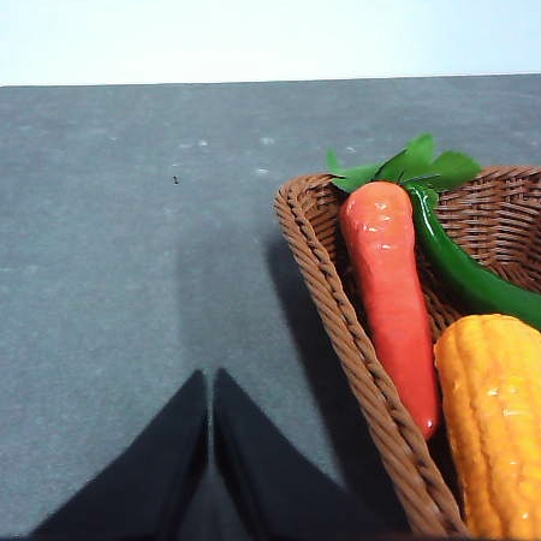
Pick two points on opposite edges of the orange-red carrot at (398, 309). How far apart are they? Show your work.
True span ≈ 2.8 cm
Edges: (366, 315), (424, 306)
Span in pixels = sqrt((424 - 366)^2 + (315 - 306)^2) = 59 px
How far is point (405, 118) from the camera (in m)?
0.613
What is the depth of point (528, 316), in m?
0.272
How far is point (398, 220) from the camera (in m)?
0.292
